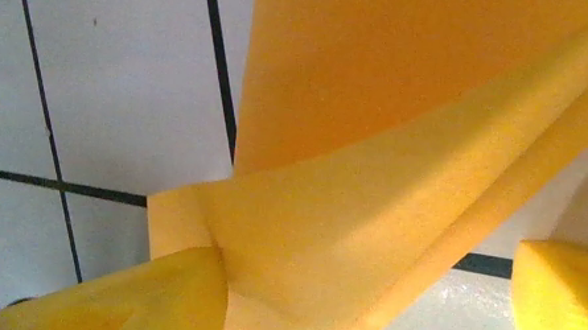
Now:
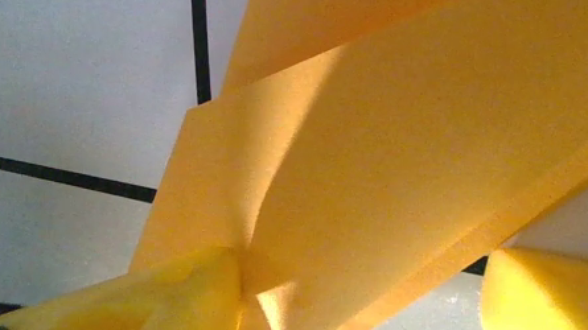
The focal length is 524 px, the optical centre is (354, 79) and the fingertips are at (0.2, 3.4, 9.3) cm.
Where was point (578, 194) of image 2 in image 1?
[542, 186]
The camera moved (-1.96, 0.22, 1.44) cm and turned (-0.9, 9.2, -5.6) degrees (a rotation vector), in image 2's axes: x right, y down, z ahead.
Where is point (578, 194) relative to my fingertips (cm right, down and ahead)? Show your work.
Same point in image 1: (542, 186)
Lens distortion: small
With the camera's turn undone = (542, 186) rotated by (0.9, -9.2, 5.6) degrees = (441, 186)
Shift in x = 441 − 578 = -137 px
Pixels from centre = 441 − 354 = 87 px
Depth = (focal length × move right − pixels from centre × move ahead) / shift = (524 × (-1.96) − 87 × 1.44) / (-137) = (-1027.04 − 125.28) / (-137) = -1152.32 / (-137) = 8.4 cm
Right of the camera = (x − centre x) × depth / focal length = (578 − 354) × 8.4 / 524 = 3.6 cm
Down from the camera = (y − centre y) × depth / focal length = (194 − 79) × 8.4 / 524 = 1.8 cm
From the fingertips = (right, down, depth) − fingertips = (3.6, 1.8, 8.4) − (0.2, 3.4, 9.3) = (3.4, -1.6, -0.9) cm
Would the fingertips close on that exact spot? maybe
